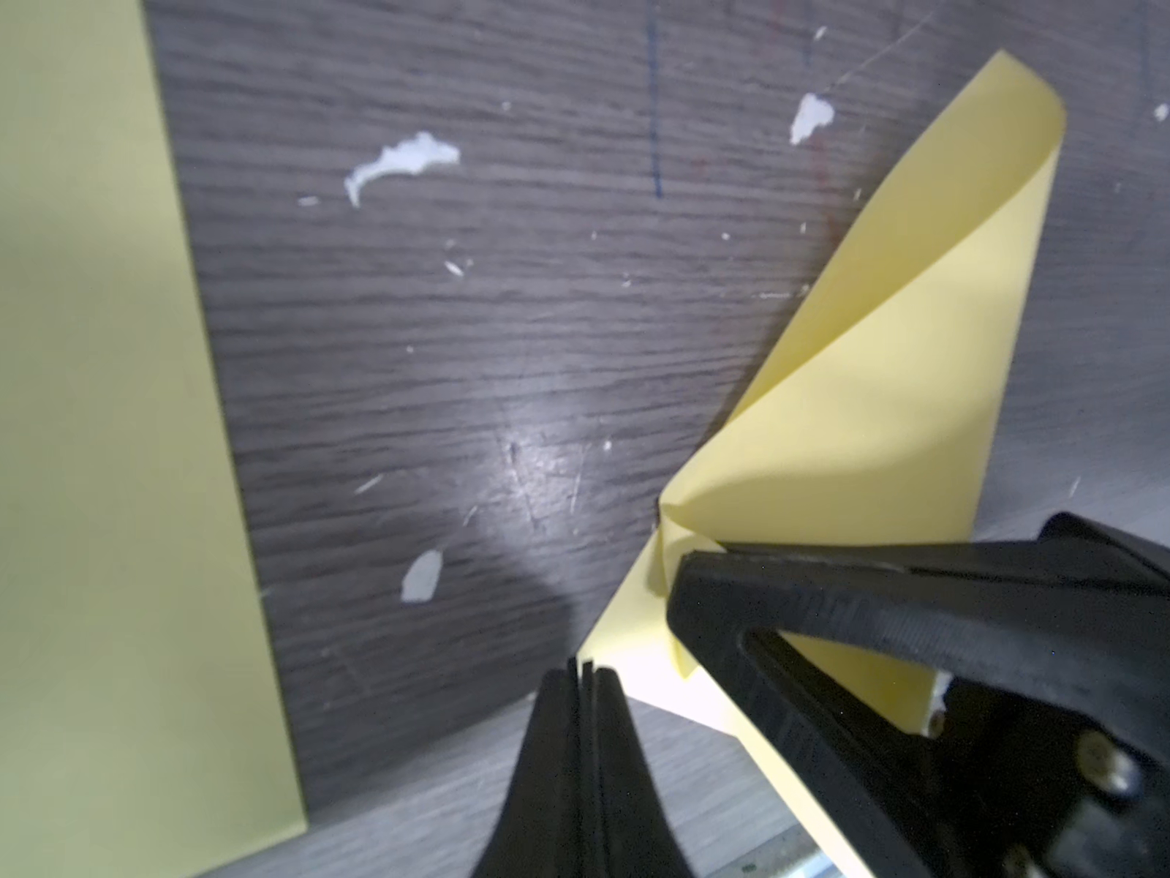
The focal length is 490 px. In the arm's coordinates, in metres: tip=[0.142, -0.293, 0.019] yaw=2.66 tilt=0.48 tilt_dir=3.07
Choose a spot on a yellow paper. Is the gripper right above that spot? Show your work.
Yellow paper: at (847, 452)
Going straight down, the gripper lands at: (548, 680)
Error right in the picture ≈ 0.066 m
Error up in the picture ≈ 0.039 m
Picture right, in the arm's axes = (cos(yaw), sin(yaw)) = (cos(2.66), sin(2.66)) = (-0.886, 0.463)
Picture up, in the arm's axes = (-sin(yaw), cos(yaw)) = (-0.463, -0.886)
Move = error right × picture right + error up × picture up = 0.066 × (-0.886, 0.463) + 0.039 × (-0.463, -0.886) = (-0.077, -0.004) m
New position = tip + move = (0.142, -0.293) + (-0.077, -0.004) = (0.065, -0.297) m
Distance to move = √((-0.077)² + (-0.004)²) = 0.077 m
Lined up (within 0.02 m)? 0.077 ≥ 0.02, so no
